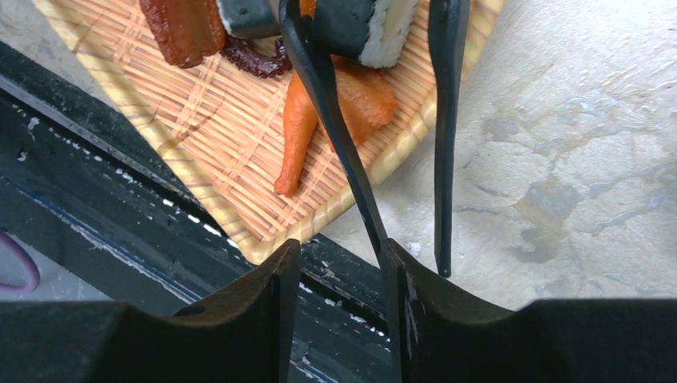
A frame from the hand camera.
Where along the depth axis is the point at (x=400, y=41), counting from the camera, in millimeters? Looks like 135 mm.
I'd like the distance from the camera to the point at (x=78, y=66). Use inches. Depth: 8.4 in.
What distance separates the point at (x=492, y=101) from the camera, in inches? That's 6.4 in.
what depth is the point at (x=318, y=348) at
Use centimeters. 24.3 cm from the camera.
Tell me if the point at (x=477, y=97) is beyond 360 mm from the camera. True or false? false
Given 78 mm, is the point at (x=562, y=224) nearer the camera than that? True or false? false
